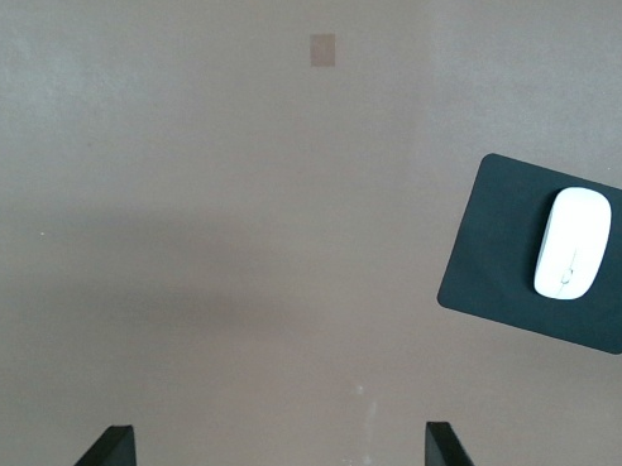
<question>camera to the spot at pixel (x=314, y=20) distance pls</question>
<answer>468 mm, roughly.</answer>
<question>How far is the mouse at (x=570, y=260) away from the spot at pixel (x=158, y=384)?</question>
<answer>I get 448 mm.</answer>
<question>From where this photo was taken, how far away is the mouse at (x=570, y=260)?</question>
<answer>Roughly 469 mm from the viewpoint.</answer>
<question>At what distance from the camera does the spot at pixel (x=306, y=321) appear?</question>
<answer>Around 515 mm.</answer>
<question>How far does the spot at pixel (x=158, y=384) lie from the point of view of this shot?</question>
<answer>Estimated at 536 mm.</answer>
